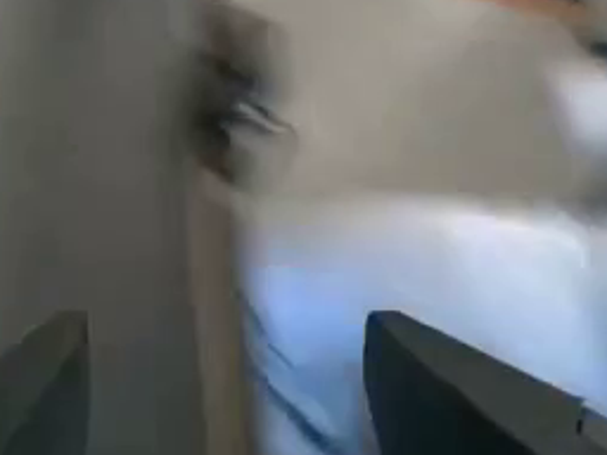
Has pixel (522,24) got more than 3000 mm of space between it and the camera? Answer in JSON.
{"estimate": false}
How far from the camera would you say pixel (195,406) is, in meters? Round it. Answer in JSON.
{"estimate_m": 0.35}
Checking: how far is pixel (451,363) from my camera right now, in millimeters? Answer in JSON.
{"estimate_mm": 90}
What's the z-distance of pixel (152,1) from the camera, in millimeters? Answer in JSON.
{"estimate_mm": 449}
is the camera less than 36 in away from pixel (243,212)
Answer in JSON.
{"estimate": true}
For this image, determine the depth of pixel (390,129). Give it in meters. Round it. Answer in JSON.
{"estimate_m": 1.80}
